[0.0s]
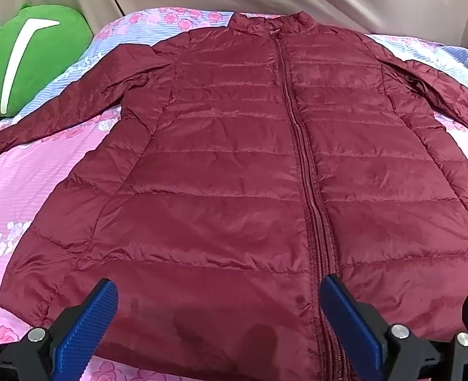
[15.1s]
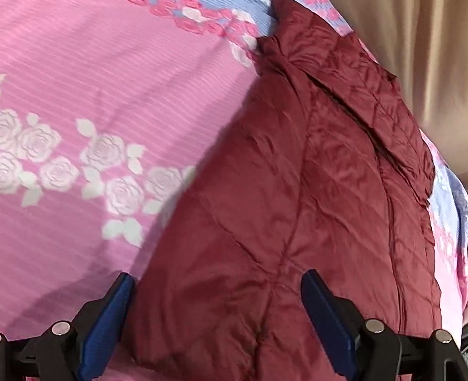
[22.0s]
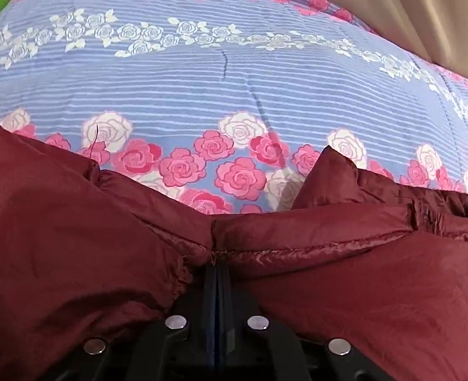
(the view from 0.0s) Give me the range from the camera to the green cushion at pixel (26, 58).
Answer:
432 mm
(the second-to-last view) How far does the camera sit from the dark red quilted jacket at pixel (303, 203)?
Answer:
188 mm
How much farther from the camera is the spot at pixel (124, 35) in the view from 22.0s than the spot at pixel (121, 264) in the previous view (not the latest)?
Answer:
114 mm
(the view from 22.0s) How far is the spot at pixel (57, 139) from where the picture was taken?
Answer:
158 mm
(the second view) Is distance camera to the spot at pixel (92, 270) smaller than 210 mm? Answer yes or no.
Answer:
Yes
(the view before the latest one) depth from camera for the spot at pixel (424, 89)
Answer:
535 mm
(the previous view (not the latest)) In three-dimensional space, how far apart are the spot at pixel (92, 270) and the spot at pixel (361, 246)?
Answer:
212 mm
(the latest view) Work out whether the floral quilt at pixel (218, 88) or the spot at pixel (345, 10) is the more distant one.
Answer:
The spot at pixel (345, 10)
